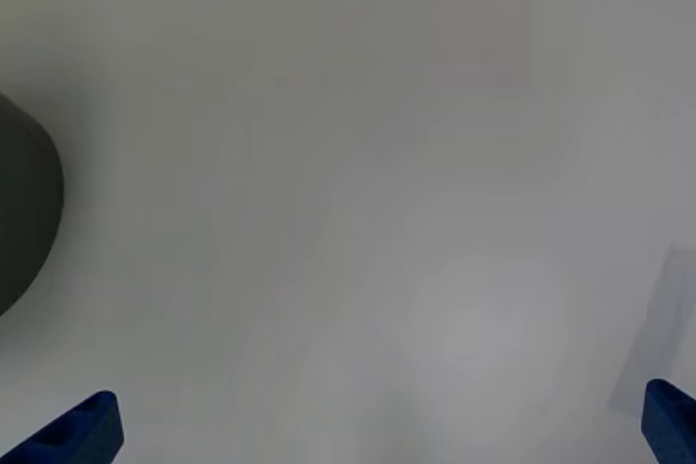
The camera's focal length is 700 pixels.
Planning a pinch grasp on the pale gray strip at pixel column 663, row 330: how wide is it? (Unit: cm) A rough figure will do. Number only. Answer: 2
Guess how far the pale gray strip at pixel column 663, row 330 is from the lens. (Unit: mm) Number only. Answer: 318
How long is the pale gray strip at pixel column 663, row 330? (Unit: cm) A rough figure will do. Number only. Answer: 8
